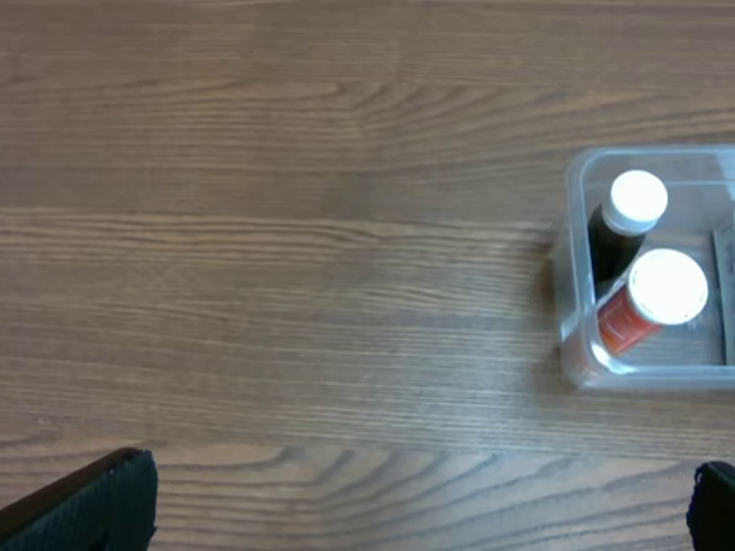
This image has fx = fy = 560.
width check, the bottle near (658, 301) vs 0.064 meters: is it wider
no
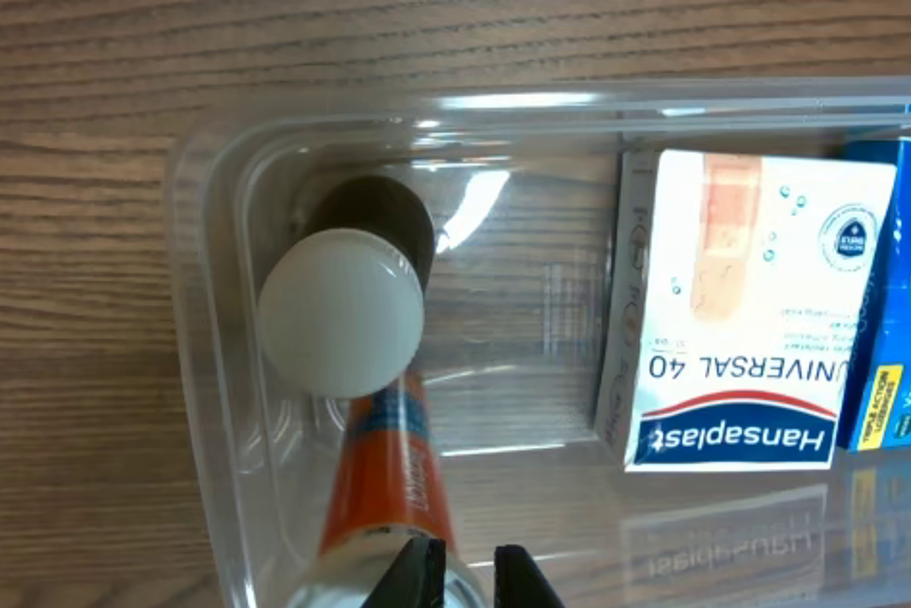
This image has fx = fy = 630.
width check, the white box near (746, 229) vs 0.04 meters: is it wider
yes
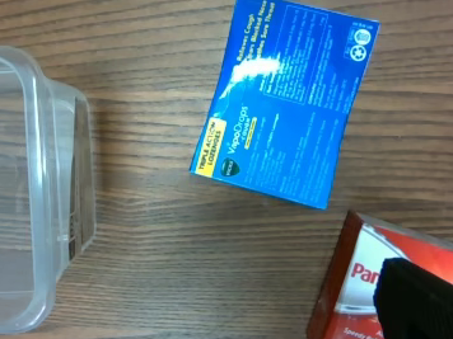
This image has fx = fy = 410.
width check, the blue box near (298, 45) vs 0.032 meters: is it wider
yes
